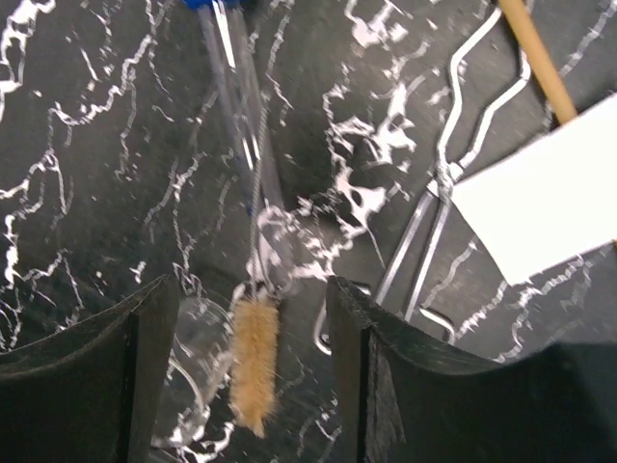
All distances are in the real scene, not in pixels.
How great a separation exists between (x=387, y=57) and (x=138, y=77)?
135 millimetres

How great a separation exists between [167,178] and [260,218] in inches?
2.41

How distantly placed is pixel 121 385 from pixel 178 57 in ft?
0.617

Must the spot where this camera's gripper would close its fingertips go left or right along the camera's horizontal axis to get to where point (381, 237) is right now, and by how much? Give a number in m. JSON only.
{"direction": "right", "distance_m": 0.060}

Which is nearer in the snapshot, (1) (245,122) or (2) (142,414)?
(2) (142,414)

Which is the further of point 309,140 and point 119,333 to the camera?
point 309,140

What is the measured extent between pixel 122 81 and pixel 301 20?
10.6 cm

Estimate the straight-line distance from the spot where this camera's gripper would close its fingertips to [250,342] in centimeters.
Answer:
9.7

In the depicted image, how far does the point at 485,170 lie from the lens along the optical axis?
213 mm

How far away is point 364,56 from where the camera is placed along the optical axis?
20.8 centimetres

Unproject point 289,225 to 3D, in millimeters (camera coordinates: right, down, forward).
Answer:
(-11, -4, 238)

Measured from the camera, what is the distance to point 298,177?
0.754 feet

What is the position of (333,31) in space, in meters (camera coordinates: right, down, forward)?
(0.012, -0.098, 0.207)

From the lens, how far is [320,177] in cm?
22.8

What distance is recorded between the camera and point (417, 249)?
230mm

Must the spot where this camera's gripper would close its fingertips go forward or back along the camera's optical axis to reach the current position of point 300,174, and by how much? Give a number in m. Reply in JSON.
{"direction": "forward", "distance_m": 0.082}

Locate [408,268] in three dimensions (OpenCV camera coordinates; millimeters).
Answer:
(54, 20, 234)

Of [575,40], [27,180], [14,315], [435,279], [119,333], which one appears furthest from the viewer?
[14,315]

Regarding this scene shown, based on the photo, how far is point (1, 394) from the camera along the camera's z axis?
0.047m

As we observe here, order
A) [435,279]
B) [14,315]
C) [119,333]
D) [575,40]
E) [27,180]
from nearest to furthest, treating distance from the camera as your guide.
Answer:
1. [119,333]
2. [575,40]
3. [435,279]
4. [27,180]
5. [14,315]

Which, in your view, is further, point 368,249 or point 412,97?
point 368,249

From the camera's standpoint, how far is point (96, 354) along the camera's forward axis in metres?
0.076

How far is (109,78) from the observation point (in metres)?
0.231

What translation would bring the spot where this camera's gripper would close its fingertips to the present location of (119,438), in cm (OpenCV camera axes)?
(-1.9, 2.5, -6.3)

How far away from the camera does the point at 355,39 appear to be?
207mm

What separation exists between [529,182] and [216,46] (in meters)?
0.160

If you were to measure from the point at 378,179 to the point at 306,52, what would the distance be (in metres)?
0.074
